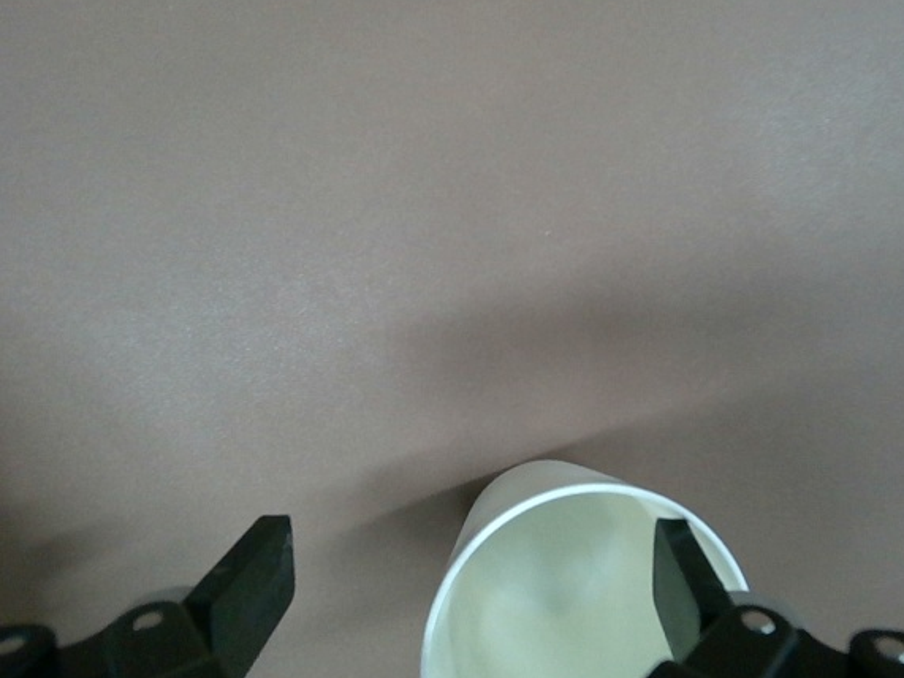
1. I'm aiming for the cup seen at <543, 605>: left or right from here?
Going by the photo, right.
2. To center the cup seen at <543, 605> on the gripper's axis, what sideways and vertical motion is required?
It's 2.1 centimetres right and 4.1 centimetres down in the gripper's frame.
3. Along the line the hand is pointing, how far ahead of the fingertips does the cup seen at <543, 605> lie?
I'd say 4.4 centimetres.
